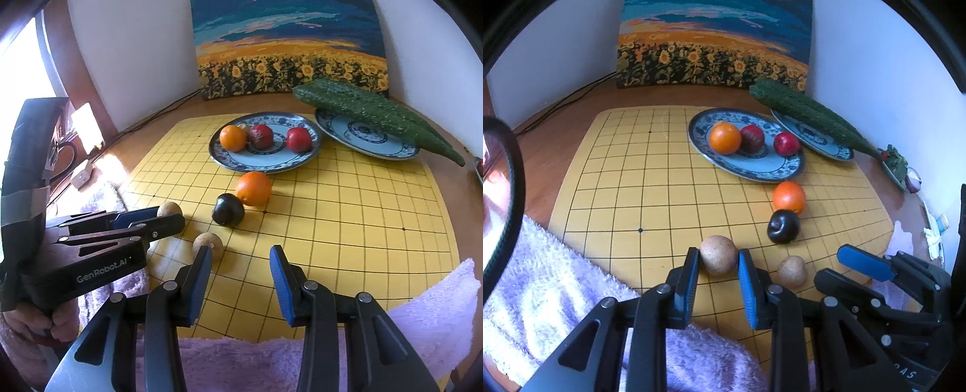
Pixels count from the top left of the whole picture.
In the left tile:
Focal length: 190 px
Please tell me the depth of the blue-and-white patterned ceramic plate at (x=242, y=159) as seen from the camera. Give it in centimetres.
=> Close to 21.7cm.
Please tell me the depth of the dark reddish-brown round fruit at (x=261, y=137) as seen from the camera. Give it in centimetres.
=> Close to 20.5cm.
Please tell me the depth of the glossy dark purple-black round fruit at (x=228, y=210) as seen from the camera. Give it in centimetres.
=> Close to 14.9cm.
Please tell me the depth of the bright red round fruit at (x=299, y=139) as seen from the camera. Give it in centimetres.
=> Close to 18.8cm.
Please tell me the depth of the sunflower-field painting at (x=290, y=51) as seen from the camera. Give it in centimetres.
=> Close to 31.0cm.
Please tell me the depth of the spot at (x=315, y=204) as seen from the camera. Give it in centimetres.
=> Close to 16.3cm.
